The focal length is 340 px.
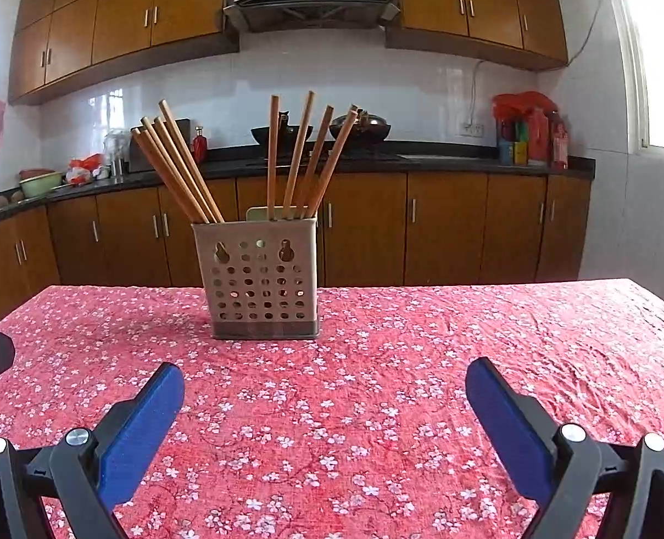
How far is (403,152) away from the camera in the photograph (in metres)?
1.948

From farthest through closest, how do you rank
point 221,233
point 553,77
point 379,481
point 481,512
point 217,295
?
point 553,77 > point 217,295 > point 221,233 > point 379,481 > point 481,512

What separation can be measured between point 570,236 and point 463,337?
1730 millimetres

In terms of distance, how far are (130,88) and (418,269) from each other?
208.0 centimetres

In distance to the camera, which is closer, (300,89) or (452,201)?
(452,201)

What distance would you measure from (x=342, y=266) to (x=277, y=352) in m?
1.223

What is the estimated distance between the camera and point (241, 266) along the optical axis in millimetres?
352

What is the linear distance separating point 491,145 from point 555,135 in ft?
1.619

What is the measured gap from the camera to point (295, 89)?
70.11 inches

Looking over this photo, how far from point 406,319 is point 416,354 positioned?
8.1 cm

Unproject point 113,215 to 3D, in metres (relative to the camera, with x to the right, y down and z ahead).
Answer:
(-1.065, -0.262, 1.393)

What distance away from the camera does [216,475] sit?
205 millimetres

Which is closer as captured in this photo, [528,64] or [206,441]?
[206,441]

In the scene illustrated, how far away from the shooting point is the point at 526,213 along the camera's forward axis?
153.0 cm

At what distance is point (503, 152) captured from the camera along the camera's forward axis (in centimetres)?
181.1

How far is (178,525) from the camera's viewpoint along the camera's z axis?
0.158m

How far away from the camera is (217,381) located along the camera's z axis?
31.1cm

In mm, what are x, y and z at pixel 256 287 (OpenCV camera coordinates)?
(-82, 19, 363)

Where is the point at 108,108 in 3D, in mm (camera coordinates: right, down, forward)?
(-1482, -1071, 1705)

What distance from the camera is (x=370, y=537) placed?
0.161m

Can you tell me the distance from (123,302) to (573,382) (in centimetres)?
62.0

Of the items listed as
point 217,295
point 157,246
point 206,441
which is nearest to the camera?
point 206,441

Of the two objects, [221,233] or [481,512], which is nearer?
[481,512]
